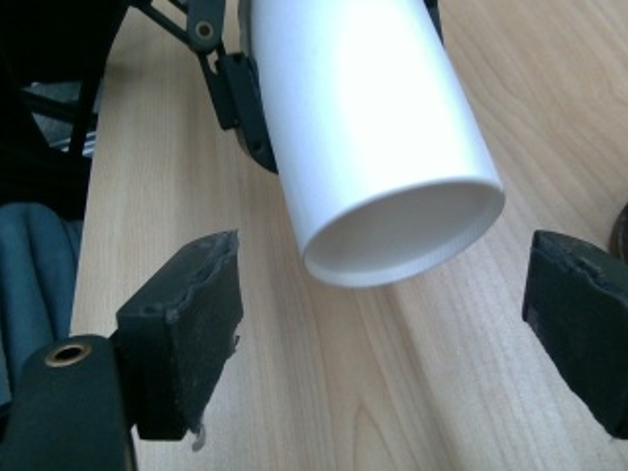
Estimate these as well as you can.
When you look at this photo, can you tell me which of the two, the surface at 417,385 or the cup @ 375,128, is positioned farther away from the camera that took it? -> the surface at 417,385
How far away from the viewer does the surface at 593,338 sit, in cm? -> approx. 7.2 cm
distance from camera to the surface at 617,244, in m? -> approx. 0.167 m
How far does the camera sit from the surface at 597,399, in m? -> approx. 0.072 m
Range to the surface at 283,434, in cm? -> approx. 16.6 cm
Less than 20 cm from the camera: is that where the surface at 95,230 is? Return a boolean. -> false
